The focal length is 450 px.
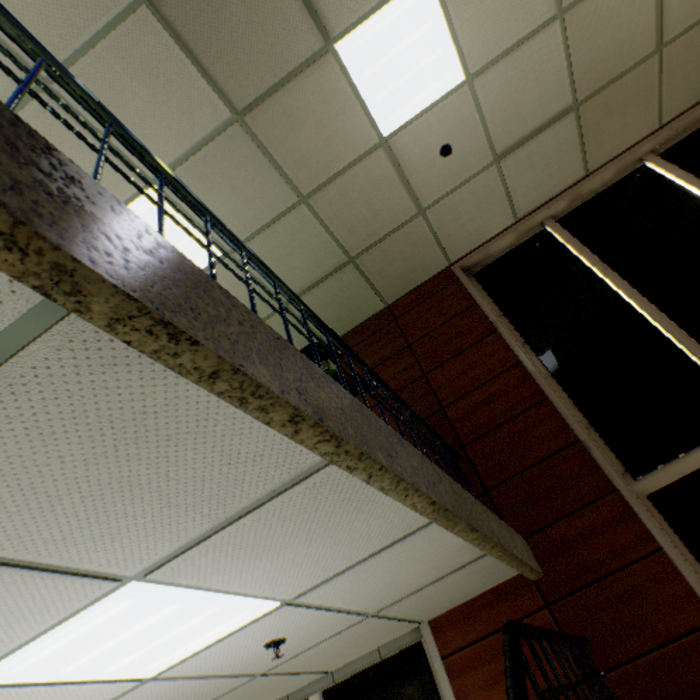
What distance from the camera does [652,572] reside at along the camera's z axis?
3.33 meters

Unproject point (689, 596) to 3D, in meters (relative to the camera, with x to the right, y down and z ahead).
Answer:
(2.42, 1.75, 3.16)

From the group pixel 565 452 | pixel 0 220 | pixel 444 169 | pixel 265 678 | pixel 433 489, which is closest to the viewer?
pixel 0 220

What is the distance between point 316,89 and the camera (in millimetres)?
3960

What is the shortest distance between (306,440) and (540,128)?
16.3 ft

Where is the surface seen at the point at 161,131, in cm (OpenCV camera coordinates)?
(-161, -188, 389)

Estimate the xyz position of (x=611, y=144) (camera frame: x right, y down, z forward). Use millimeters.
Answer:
(3187, -2500, 5221)

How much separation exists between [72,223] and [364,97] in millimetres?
3970

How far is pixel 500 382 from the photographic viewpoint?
15.4 ft

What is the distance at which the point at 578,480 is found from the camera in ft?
12.7

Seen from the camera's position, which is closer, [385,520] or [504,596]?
[385,520]

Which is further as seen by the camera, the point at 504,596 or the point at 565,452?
the point at 565,452

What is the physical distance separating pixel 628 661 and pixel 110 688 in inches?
132

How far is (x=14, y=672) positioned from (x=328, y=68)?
446 centimetres

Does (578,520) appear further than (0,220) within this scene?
Yes

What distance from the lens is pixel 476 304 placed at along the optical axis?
5.35 meters

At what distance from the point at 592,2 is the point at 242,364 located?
5118mm

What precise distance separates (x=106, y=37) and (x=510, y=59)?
352 centimetres

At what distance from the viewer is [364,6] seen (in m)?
3.61

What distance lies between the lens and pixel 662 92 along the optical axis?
4.90 metres

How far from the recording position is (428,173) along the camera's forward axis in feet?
15.9

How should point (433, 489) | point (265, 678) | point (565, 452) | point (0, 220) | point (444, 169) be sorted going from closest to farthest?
point (0, 220) → point (433, 489) → point (265, 678) → point (565, 452) → point (444, 169)

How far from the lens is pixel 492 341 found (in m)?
5.00
